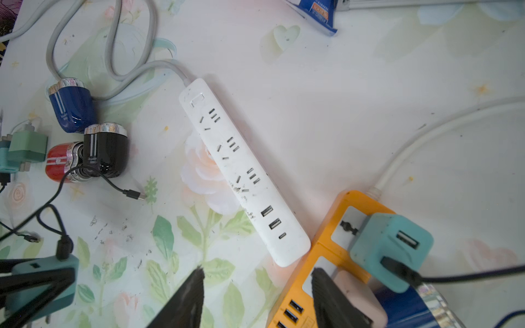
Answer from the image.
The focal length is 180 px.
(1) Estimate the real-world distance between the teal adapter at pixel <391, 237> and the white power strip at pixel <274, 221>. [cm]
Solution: Approx. 9.7 cm
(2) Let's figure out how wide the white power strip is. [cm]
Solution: Approx. 4.0 cm
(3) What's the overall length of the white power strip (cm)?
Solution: Approx. 22.4 cm
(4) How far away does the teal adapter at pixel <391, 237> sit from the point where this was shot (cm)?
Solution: Approx. 11.4 cm
